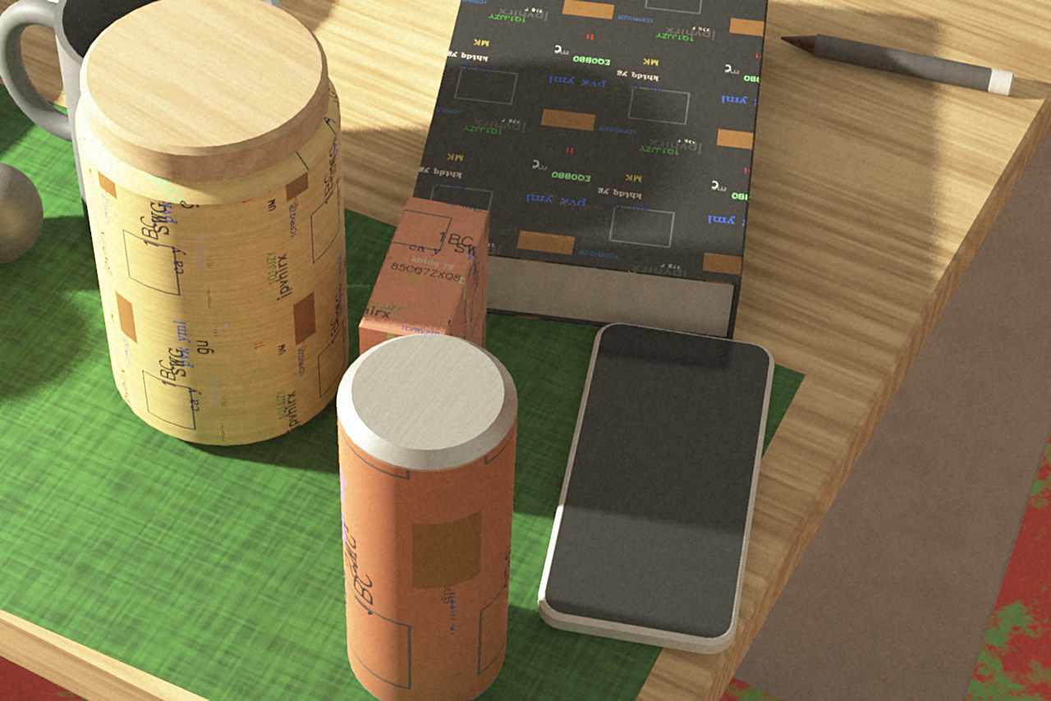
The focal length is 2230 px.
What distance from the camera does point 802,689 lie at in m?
1.832

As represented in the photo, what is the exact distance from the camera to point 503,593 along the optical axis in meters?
0.709

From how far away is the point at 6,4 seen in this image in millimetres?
973

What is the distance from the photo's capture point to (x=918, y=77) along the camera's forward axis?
0.957 meters

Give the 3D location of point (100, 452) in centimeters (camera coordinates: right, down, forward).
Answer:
(-15.4, 3.7, 80.4)

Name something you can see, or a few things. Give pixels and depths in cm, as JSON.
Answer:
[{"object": "pen", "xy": [905, 62], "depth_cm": 95.4}, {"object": "can", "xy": [427, 515], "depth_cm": 65.2}]

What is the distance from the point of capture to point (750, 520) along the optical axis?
2.574 feet

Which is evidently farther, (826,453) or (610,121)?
(610,121)

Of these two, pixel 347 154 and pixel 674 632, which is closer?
pixel 674 632

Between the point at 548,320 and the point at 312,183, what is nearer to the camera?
the point at 312,183

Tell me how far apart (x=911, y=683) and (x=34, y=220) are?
1076 mm

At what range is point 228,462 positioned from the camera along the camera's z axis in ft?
2.635

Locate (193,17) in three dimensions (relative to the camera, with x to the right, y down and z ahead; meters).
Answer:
(-0.111, -0.111, 0.743)

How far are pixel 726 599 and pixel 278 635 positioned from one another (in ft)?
0.501

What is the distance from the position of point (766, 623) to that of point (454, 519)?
1173mm

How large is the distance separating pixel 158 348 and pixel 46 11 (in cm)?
15.4

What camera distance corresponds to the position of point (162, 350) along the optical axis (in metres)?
0.769

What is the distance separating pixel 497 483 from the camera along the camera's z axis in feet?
2.159
